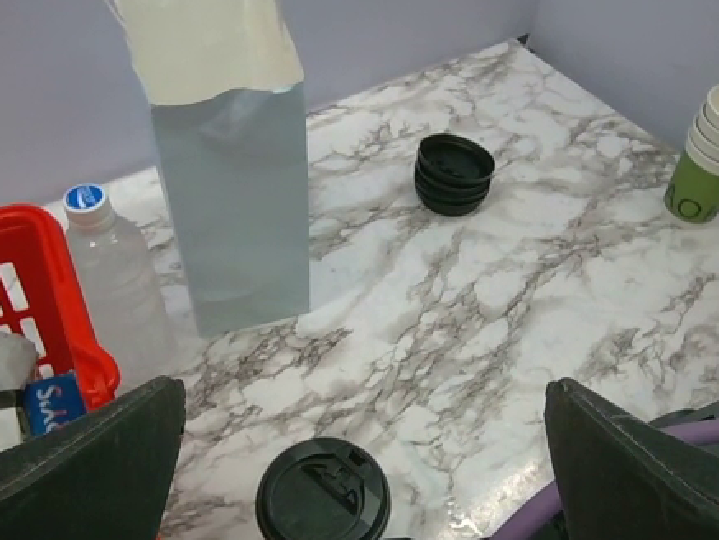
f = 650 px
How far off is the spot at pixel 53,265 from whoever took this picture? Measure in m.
around 0.375 meters
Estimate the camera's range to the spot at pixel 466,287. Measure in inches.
around 27.6 inches
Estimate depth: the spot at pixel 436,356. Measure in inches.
around 25.2 inches
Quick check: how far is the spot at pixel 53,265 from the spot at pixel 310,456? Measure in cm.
around 20.1 centimeters
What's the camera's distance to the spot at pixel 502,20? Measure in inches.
around 40.2 inches
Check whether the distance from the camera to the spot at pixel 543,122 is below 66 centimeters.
no
